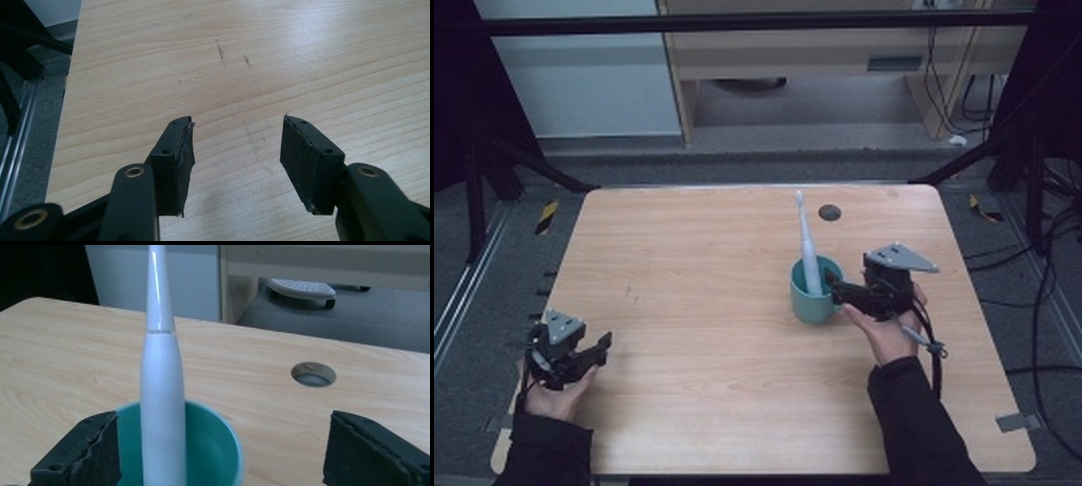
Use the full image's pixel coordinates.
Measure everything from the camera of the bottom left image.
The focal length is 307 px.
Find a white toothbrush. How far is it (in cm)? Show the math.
Location: (162, 416)
Edge pixels: (141, 386), (183, 386)
Size in pixels = 183 − 141 = 42 px
Actual size ≈ 2.2 cm
Depth = focal length × actual size ÷ size in pixels = 307 × 2.2 ÷ 42 = 16.1 cm
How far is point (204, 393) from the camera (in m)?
0.340
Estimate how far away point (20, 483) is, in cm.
26.6
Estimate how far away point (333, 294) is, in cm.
164.0
